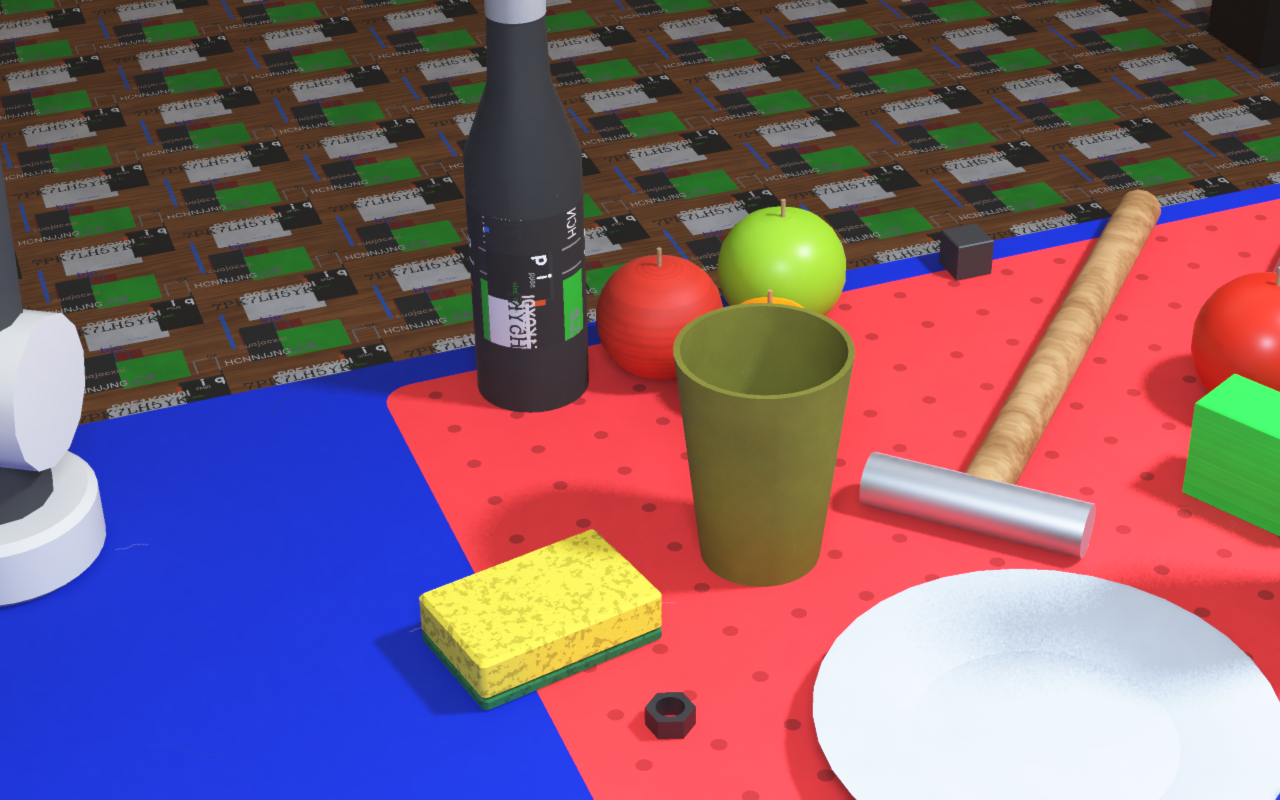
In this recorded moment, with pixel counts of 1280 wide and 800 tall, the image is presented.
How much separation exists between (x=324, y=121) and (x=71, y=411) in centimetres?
183.2

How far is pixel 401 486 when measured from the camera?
3.665 feet

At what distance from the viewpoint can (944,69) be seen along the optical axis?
2.934 meters

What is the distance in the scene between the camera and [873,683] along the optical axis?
0.968 meters

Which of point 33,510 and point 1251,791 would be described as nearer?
point 1251,791

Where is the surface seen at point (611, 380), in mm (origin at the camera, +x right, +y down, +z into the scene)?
(-15, -10, 1196)

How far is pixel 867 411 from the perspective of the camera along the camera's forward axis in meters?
1.168

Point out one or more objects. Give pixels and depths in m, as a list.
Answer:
- cup [762,439]: 0.986 m
- cube [966,252]: 1.270 m

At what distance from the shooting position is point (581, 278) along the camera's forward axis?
1.149 meters

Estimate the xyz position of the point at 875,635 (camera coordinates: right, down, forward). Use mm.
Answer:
(105, 105, 990)

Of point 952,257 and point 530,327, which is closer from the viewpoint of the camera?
point 530,327

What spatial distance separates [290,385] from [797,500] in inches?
12.69

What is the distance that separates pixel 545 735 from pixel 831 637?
143mm

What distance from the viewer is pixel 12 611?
3.404ft

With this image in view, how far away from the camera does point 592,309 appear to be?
2.433m

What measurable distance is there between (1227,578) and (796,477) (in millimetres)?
215

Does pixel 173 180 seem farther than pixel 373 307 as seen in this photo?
Yes

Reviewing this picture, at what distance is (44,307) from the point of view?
8.048ft
